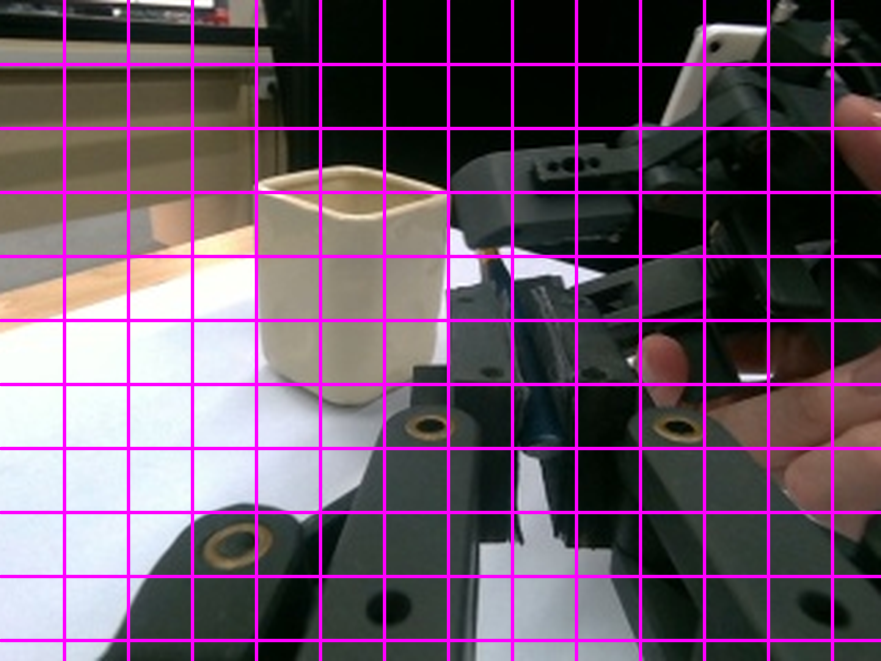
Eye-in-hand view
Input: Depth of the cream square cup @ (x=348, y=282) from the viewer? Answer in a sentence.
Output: The depth is 0.282 metres.
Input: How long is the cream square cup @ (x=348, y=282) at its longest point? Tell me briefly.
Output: Somewhere around 0.137 metres.
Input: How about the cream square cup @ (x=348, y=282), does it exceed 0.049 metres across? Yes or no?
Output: yes
